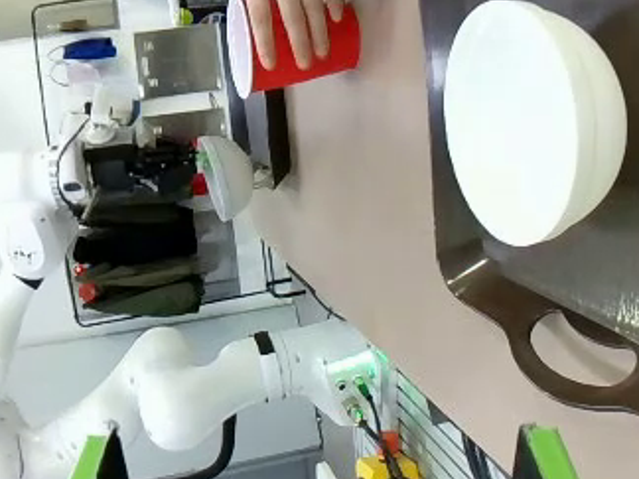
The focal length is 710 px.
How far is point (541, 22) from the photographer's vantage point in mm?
278

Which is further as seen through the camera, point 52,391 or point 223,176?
point 52,391

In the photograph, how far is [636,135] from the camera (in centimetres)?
30.8

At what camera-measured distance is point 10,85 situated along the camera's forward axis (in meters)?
3.710

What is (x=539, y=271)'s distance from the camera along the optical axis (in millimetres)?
409

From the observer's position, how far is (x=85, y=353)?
14.160 feet

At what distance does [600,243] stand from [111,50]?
391.6 centimetres

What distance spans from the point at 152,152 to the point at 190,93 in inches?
130.20

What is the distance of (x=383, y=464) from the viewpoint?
1065mm

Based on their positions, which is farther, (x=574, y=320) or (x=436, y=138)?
(x=436, y=138)

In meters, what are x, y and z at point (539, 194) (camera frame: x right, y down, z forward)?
(0.095, -0.020, 0.300)

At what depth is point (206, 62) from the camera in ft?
13.335

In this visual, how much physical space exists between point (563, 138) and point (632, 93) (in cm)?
6.1

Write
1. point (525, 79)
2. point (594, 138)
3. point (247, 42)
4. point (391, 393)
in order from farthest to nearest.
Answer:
point (391, 393) → point (247, 42) → point (525, 79) → point (594, 138)

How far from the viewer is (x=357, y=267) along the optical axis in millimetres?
750

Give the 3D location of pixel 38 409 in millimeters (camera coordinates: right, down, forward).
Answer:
(-1799, 1088, 4263)

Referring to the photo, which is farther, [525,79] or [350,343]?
[350,343]

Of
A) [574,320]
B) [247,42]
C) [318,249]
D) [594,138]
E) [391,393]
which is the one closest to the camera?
[594,138]

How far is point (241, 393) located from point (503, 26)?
0.880m

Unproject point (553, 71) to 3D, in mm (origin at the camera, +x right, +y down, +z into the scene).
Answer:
(95, -68, 274)

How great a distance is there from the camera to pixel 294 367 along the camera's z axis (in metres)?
1.120

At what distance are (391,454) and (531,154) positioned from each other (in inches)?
33.48

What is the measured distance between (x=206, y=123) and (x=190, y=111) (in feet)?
0.402
